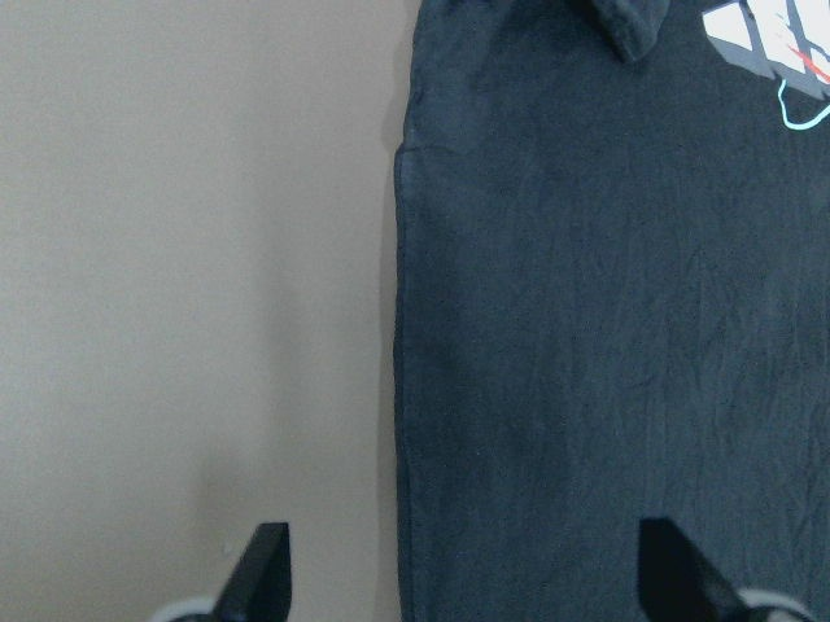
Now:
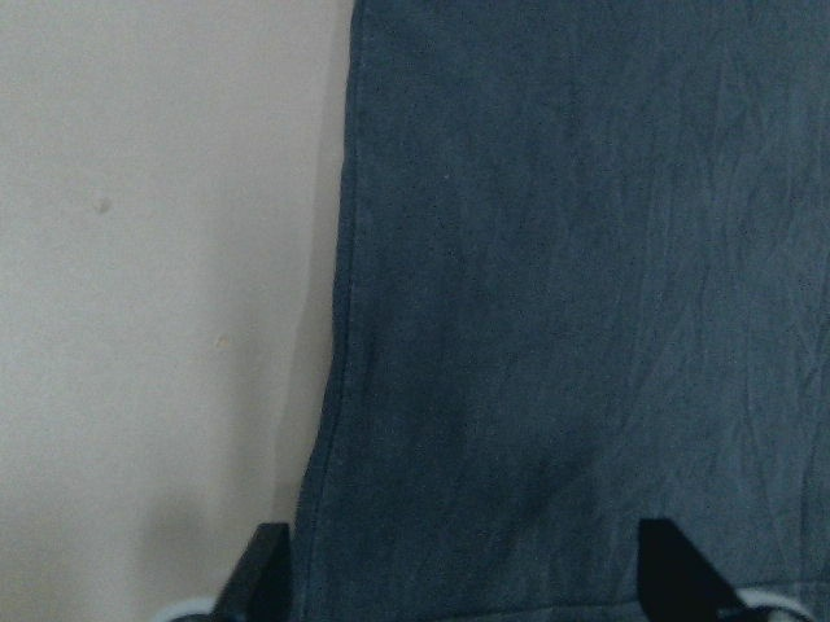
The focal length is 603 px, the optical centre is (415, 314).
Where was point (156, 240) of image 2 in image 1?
hidden
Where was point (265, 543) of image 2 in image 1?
on the gripper
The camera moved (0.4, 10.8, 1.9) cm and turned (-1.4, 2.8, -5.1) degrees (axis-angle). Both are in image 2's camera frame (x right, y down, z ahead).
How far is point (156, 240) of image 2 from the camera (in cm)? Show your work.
Same point in image 1: hidden, so can't triangulate
Depth by eye ≈ 18.6 cm
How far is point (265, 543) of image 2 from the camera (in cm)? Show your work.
Same point in image 1: it moves with the camera, so can't triangulate
Depth by eye ≈ 12.6 cm
